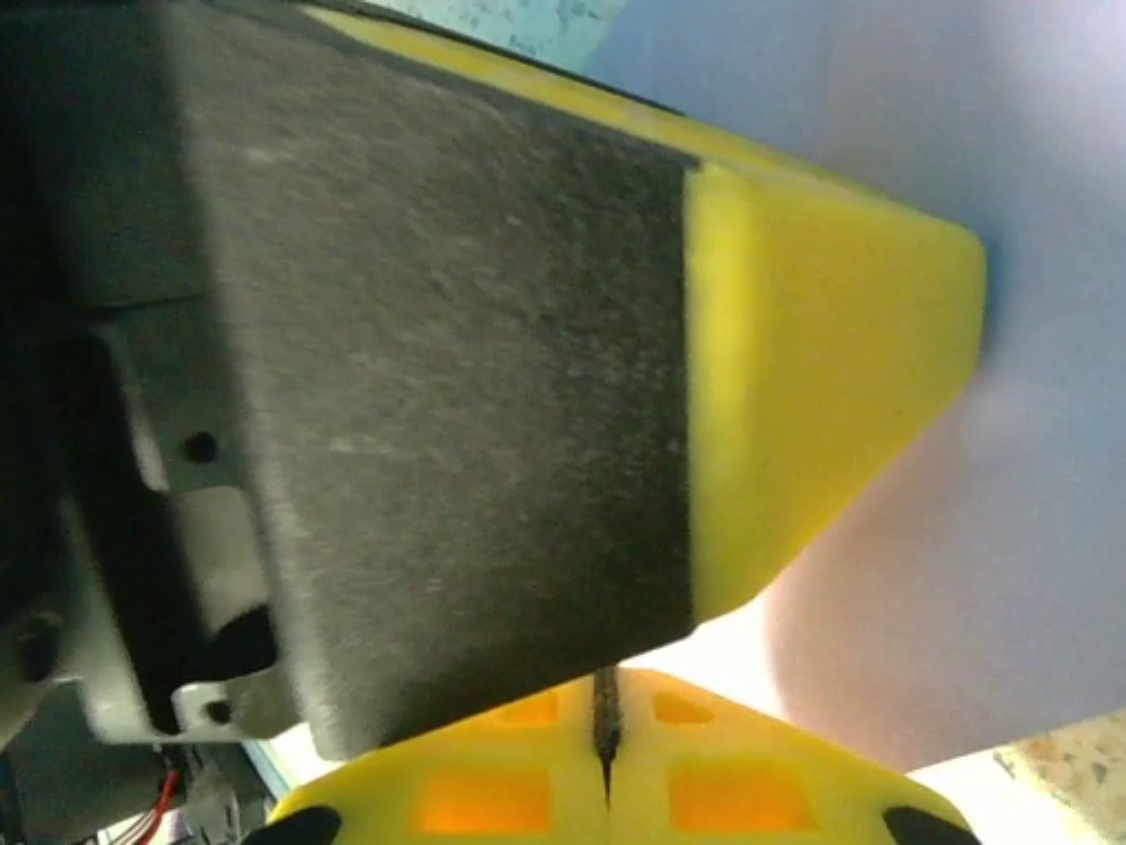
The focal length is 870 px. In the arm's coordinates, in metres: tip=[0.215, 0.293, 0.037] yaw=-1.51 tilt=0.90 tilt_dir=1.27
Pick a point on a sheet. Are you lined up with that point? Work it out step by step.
Sheet: pixel (1082, 296)
Where the gripper would land if it went straight down: (782, 633)
Error right in the picture ≈ 0.034 m
Error up in the picture ≈ 0.044 m
Picture right, in the arm's axes = (cos(yaw), sin(yaw)) = (cos(-1.51), sin(-1.51)) = (0.061, -0.998)
Picture up, in the arm's axes = (-sin(yaw), cos(yaw)) = (0.998, 0.061)
Move = error right · picture right + error up · picture up = 0.034 · (0.061, -0.998) + 0.044 · (0.998, 0.061) = (0.046, -0.031) m
Goal = tip + move = (0.215, 0.293) + (0.046, -0.031) = (0.261, 0.262) m
Length of the move = √(0.046² + (-0.031)²) = 0.055 m
Lined up (within 0.02 m)? 0.055 ≥ 0.02, so no
